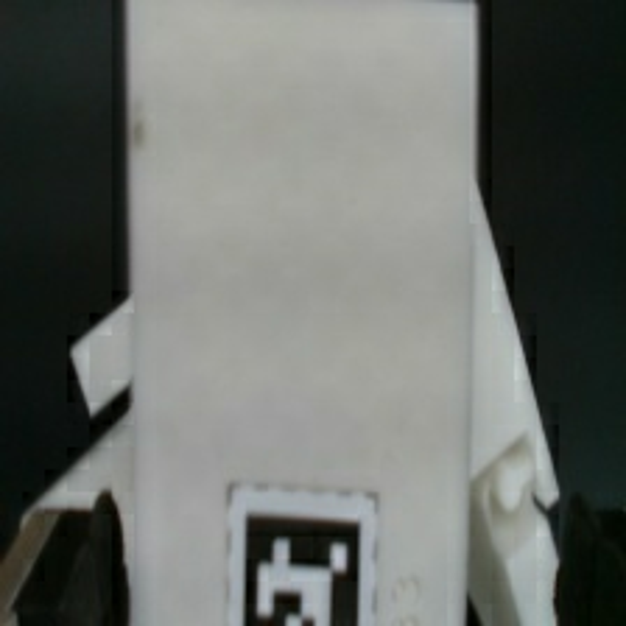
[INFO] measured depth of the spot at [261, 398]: 7.5cm.
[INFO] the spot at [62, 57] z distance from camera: 23.0cm.
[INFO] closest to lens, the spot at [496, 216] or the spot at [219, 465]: The spot at [219, 465].
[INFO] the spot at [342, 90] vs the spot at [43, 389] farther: The spot at [43, 389].
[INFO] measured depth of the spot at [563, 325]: 24.6cm.
